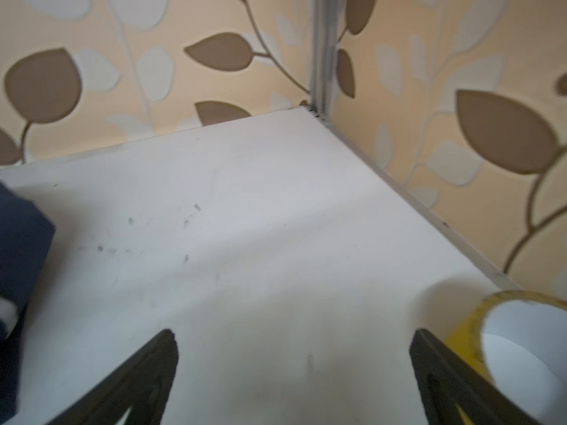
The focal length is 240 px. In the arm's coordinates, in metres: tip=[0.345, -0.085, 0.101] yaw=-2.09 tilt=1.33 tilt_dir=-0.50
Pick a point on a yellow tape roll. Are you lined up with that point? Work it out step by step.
Yellow tape roll: pixel (536, 349)
Spot straight below the gripper: (296, 406)
Error right in the picture ≈ 0.164 m
Error up in the picture ≈ 0.028 m
Picture right, in the arm's axes = (cos(yaw), sin(yaw)) = (cos(-2.09), sin(-2.09)) = (-0.496, -0.868)
Picture up, in the arm's axes = (-sin(yaw), cos(yaw)) = (0.868, -0.496)
Move = error right × picture right + error up × picture up = 0.164 × (-0.496, -0.868) + 0.028 × (0.868, -0.496) = (-0.057, -0.156) m
Target = tip + move = (0.345, -0.085) + (-0.057, -0.156) = (0.288, -0.241) m
Length of the move = √((-0.057)² + (-0.156)²) = 0.166 m
Lined up (within 0.02 m)? 0.166 ≥ 0.02, so no
